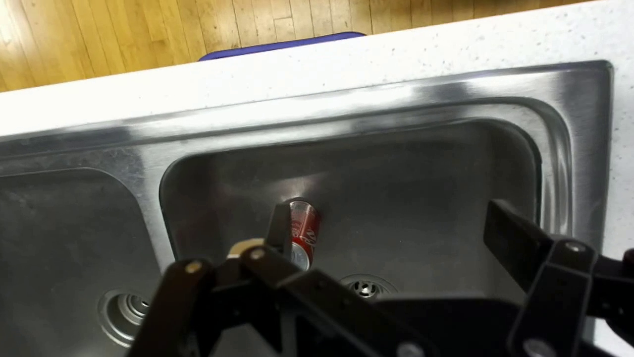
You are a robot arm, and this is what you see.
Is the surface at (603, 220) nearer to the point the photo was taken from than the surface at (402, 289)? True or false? true
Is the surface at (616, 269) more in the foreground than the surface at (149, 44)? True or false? true
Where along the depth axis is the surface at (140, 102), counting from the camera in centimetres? 32.7 cm
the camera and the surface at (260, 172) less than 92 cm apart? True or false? true
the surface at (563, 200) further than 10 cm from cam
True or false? true
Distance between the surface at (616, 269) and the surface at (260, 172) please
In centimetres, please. 40.5 cm
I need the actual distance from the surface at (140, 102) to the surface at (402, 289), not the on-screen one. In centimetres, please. 40.2 cm
